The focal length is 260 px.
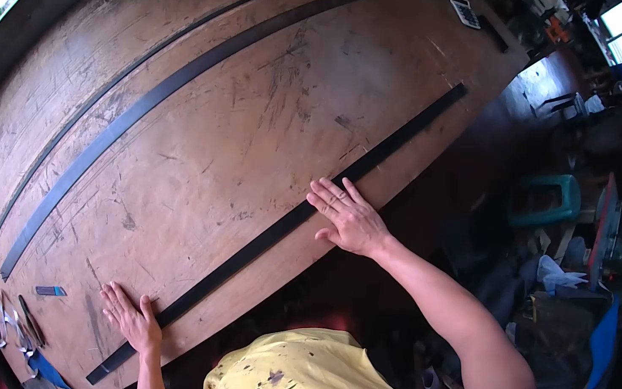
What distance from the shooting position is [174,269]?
44.8 cm

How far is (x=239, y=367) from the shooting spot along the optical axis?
11.93 inches

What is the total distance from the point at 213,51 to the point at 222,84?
96 mm

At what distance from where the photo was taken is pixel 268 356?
0.310 m

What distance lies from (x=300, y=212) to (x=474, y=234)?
129.7cm

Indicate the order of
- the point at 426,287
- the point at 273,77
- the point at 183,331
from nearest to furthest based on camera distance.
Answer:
the point at 426,287, the point at 183,331, the point at 273,77

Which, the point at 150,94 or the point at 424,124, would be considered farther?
the point at 424,124

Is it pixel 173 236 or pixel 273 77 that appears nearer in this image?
pixel 173 236

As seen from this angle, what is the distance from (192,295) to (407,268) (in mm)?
404

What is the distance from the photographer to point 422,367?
35.57 inches

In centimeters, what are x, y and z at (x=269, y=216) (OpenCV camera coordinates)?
(-7.8, 4.1, 49.0)

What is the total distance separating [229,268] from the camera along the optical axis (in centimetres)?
46.9

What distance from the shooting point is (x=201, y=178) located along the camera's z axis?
1.556ft

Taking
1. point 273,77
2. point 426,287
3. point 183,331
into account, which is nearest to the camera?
point 426,287

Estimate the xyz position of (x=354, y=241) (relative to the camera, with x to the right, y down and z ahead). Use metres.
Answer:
(0.081, 0.086, 0.472)

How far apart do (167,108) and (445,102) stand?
2.171ft

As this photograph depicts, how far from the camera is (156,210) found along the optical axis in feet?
1.478

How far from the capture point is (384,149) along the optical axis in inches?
21.27

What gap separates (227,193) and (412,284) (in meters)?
0.370

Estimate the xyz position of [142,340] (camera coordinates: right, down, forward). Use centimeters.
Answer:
(-32.8, 28.8, 37.4)

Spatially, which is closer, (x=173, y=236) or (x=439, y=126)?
(x=173, y=236)

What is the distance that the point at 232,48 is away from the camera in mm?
507

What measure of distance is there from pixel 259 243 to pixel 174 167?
0.230m
